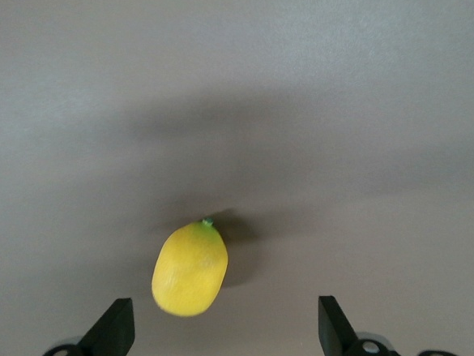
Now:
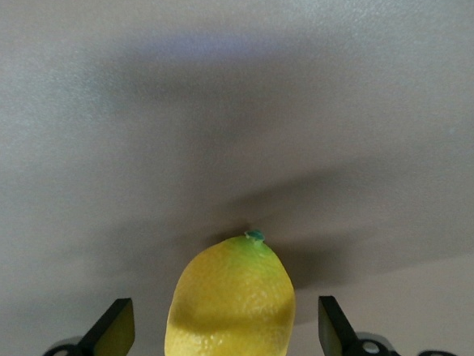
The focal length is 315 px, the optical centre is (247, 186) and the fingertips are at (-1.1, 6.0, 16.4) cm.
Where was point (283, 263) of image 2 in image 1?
[225, 242]
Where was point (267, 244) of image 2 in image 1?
[215, 226]
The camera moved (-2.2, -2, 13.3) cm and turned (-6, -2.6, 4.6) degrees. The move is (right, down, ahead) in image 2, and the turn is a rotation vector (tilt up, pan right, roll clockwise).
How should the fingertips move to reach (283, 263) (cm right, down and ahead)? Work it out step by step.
Match in image 1: (225, 242)
Lens distortion: small
With the camera's turn undone = (225, 242) rotated by (6, 2.6, -4.6) degrees = (243, 209)
Parallax in y = 209 - 263 = -54 px
Pixels from centre = 209 - 186 = 23 px
Depth = (focal length · move down - pixels from centre · move ahead) / parallax = (315 · (-2) - 23 · 13.3) / (-54) = (-630 - 305.9) / (-54) = -935.9 / (-54) = 17.3 cm
Right of the camera = (x - centre x) · depth / focal length = (283 - 247) · 17.3 / 315 = 2.0 cm
Down from the camera = (y - centre y) · depth / focal length = (263 - 186) · 17.3 / 315 = 4.2 cm
Offset = (right, down, depth) - fingertips = (2.0, 4.2, 17.3) - (-1.1, 6.0, 16.4) = (3.1, -1.8, 0.9) cm
If I closed now, would that point be between the fingertips? maybe
